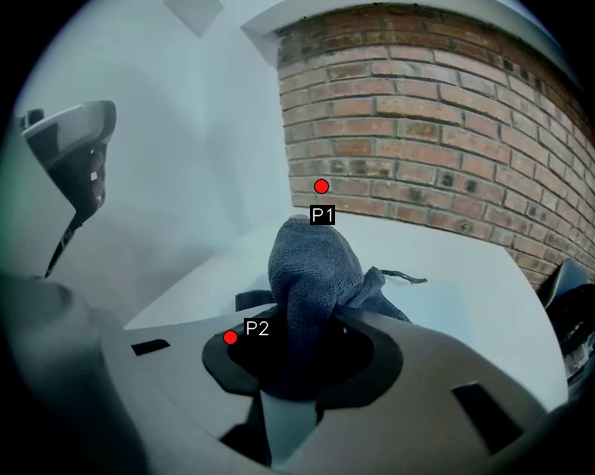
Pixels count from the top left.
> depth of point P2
5.5 cm
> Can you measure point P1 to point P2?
48.2 cm
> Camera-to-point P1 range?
47.3 cm
